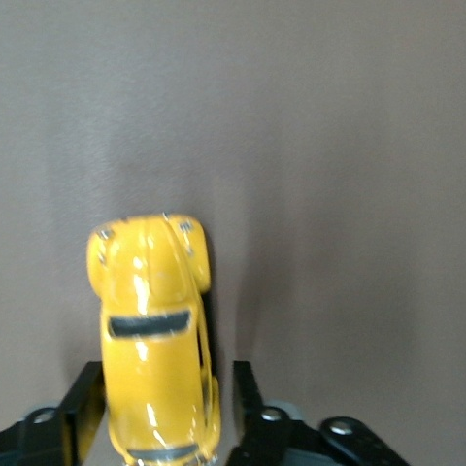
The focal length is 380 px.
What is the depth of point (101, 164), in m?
0.160
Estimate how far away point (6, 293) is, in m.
0.164
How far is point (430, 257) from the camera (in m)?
0.161
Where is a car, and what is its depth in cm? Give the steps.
Position in the image: (154, 331)
Endpoints: (102, 346), (207, 336)
Size in the image = sqrt((207 - 102)^2 + (346 - 336)^2) = 105 px
Real size ≈ 3.9 cm
Depth = focal length * real size / size in the image = 380 * 3.9 / 105 = 14.1 cm
